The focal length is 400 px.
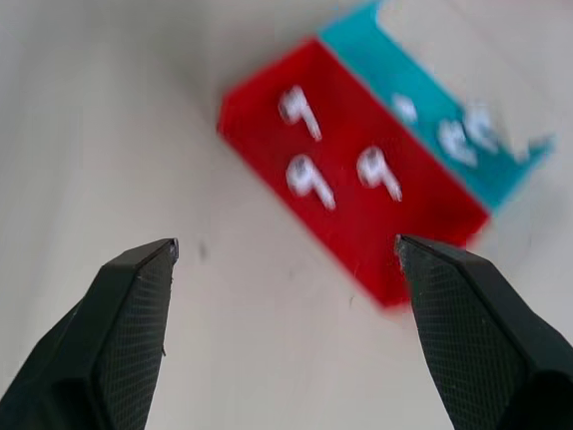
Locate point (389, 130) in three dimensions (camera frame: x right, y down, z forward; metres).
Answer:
(0.065, -0.054, 0.254)

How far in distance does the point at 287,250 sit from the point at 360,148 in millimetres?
86

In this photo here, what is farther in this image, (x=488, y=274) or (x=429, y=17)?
(x=429, y=17)

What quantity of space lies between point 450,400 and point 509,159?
25.5 cm

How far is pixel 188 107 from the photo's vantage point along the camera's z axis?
0.832 ft

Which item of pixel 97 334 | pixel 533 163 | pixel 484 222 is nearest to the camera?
pixel 97 334

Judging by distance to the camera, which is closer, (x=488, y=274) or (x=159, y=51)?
(x=488, y=274)

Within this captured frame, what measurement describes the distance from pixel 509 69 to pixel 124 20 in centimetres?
29.6

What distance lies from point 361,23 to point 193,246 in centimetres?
19.9

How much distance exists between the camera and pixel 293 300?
0.766ft

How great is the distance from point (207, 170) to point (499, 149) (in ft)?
0.68

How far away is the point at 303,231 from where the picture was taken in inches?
9.71

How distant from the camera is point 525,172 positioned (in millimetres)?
281

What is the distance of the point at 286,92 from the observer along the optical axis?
265 mm

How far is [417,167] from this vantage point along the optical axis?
25.6 cm

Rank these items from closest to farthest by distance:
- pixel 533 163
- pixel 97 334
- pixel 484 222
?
pixel 97 334
pixel 484 222
pixel 533 163

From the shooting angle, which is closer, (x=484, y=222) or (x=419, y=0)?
(x=484, y=222)

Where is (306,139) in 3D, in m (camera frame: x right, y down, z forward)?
(0.013, -0.050, 0.262)

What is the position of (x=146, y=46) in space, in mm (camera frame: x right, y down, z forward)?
(-94, -113, 260)

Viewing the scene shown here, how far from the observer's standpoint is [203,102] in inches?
10.11

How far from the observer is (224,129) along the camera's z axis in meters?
0.25

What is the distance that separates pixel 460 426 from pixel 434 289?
0.087ft

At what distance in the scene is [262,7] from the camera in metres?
0.29
